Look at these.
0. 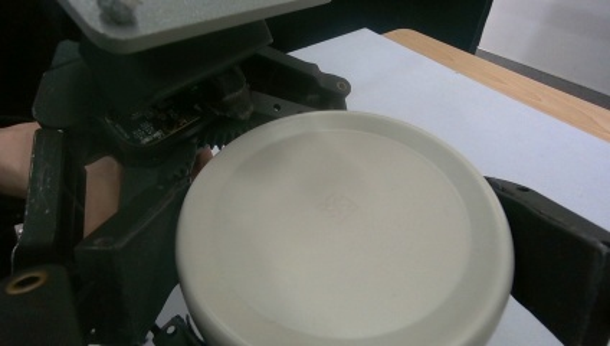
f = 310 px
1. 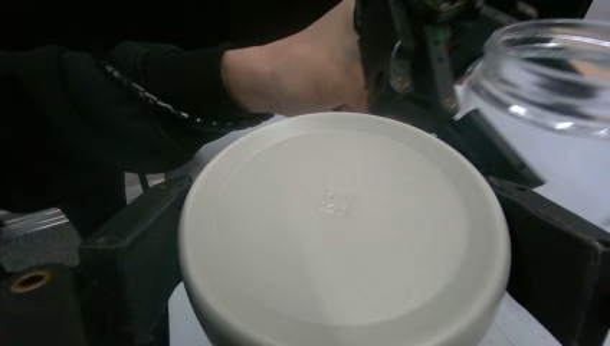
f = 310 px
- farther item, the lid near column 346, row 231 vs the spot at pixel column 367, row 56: spot at pixel column 367, row 56
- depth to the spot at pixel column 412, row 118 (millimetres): 130
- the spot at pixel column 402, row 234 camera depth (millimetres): 72
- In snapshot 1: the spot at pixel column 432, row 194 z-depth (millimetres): 79
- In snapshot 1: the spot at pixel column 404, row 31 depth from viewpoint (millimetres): 129
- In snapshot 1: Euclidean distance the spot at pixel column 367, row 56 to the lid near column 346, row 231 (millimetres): 102
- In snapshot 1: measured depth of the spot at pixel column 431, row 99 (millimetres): 124
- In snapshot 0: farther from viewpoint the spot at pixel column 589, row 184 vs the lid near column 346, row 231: spot at pixel column 589, row 184
